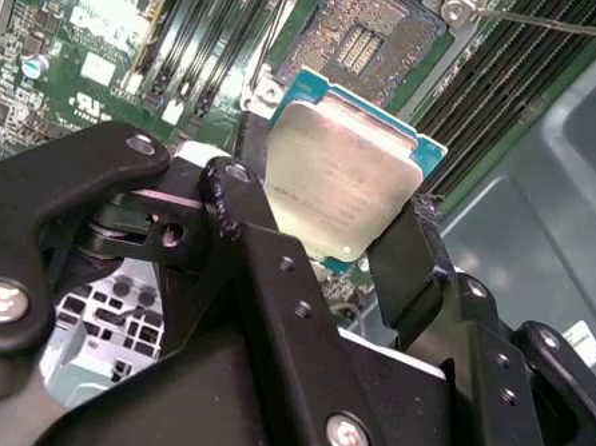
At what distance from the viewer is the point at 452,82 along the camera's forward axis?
0.24m

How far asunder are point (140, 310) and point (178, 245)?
23.5 centimetres

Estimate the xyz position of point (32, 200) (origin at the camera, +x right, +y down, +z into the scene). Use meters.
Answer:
(-0.038, -0.003, 0.075)

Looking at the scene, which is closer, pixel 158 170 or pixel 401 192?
pixel 158 170

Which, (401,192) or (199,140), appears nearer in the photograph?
(401,192)

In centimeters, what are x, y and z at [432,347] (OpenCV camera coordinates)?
(2.8, 2.6, 10.9)

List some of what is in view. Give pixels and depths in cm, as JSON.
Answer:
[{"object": "cpu", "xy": [342, 174], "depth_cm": 14.3}]

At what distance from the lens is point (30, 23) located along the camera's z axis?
8.73 inches

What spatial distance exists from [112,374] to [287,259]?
181 mm

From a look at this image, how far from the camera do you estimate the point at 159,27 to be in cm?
22.2

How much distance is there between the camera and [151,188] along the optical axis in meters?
0.10

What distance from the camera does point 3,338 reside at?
2.23 inches

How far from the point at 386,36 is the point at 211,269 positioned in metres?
0.16

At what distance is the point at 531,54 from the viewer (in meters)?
0.23

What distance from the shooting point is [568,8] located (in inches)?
8.47

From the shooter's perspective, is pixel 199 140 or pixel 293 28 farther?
pixel 199 140

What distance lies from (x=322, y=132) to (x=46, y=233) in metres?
0.08

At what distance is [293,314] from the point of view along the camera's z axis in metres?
0.08
